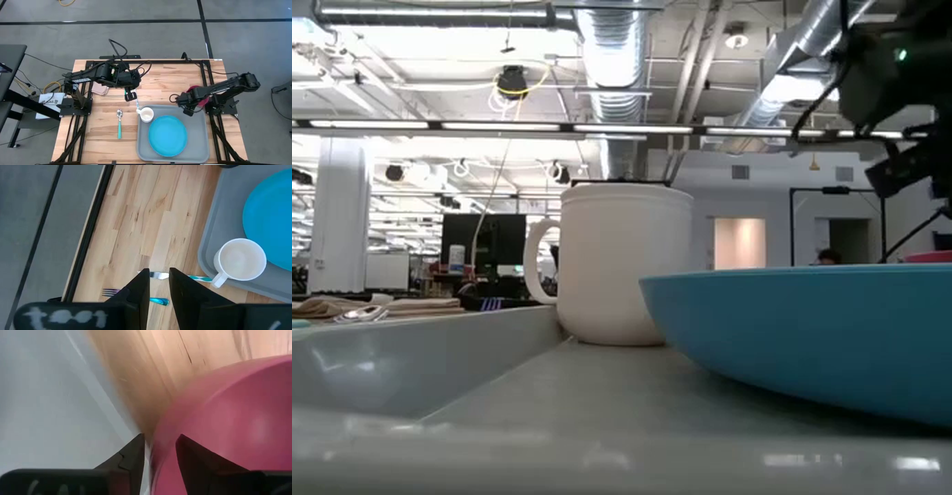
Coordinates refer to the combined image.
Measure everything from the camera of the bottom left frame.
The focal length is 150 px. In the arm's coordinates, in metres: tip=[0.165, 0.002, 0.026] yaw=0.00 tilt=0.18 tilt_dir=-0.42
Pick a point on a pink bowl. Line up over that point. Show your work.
Pink bowl: pixel (228, 421)
Where the gripper would land: (150, 414)
Error right in the picture ≈ 0.072 m
Error up in the picture ≈ -0.005 m
Picture right, in the arm's axes = (cos(yaw), sin(yaw)) = (cos(0.00), sin(0.00)) = (1.000, 0.000)
Picture up, in the arm's axes = (-sin(yaw), cos(yaw)) = (0.000, 1.000)
Move = error right · picture right + error up · picture up = 0.072 · (1.000, 0.000) + (-0.005) · (0.000, 1.000) = (0.072, -0.005) m
New position = tip + move = (0.165, 0.002) + (0.072, -0.005) = (0.237, -0.003) m
Distance to move = √(0.072² + (-0.005)²) = 0.072 m
Lined up to begin with (within 0.02 m)? 0.072 ≥ 0.02, so no
